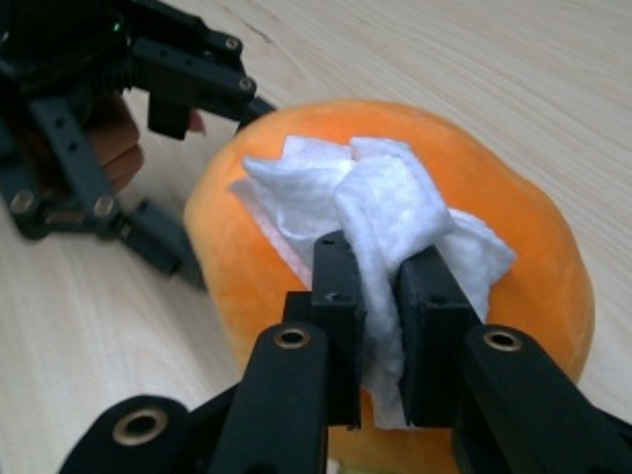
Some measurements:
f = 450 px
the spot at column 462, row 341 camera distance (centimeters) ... 7.3
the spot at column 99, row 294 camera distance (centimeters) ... 23.7
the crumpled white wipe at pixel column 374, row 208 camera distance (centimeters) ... 9.4
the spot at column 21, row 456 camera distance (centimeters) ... 18.9
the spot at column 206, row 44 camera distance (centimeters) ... 19.1
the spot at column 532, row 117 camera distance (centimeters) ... 29.3
